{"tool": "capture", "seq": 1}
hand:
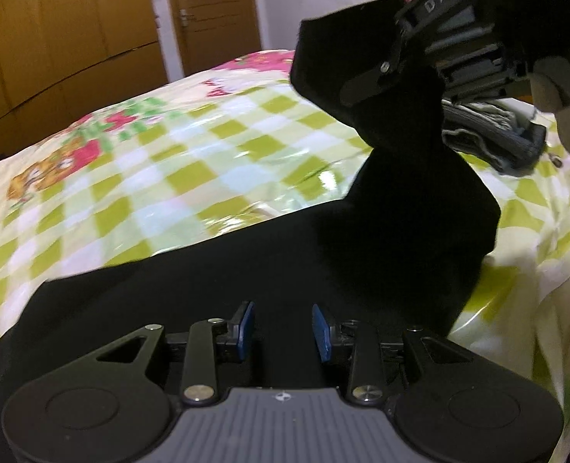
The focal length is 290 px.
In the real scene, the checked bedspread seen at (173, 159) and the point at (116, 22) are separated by 2.080 m, point to point.
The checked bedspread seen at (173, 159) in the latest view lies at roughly 0.396 m from the camera.
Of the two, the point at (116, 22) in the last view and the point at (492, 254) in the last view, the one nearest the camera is the point at (492, 254) in the last view.
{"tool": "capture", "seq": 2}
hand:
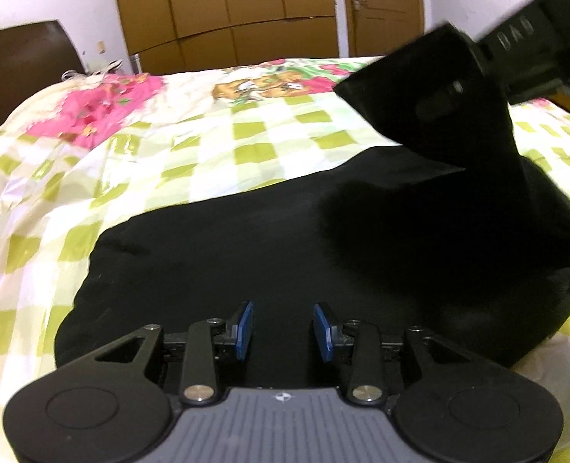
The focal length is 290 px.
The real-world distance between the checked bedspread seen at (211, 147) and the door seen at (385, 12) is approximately 3.033 m.
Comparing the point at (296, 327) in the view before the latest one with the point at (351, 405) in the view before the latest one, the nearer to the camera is the point at (351, 405) in the view before the latest one.
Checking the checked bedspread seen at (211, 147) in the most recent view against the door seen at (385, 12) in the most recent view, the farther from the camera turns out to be the door.
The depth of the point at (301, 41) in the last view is 1.947 m.
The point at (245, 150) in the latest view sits 0.369 m from the camera.
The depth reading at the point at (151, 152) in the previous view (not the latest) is 0.427 m.
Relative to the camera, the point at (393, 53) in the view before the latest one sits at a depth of 0.137 m.
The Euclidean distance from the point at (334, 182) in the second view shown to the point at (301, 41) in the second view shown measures 2.253 m.
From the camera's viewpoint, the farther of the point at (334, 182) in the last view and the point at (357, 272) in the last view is the point at (334, 182) in the last view.
